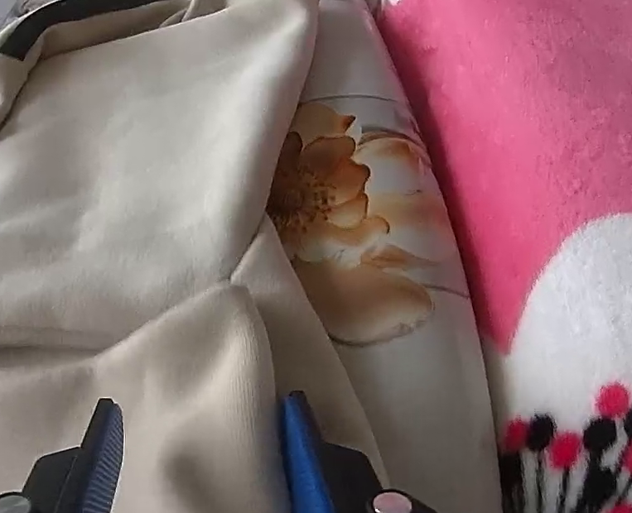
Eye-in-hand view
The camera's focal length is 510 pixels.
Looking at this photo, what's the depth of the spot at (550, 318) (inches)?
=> 6.0 in
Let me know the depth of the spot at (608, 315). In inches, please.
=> 5.6 in
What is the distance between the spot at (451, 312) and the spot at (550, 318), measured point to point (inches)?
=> 1.3 in
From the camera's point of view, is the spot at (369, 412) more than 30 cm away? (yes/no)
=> No
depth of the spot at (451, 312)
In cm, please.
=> 16.1 cm
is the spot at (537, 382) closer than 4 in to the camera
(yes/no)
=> No
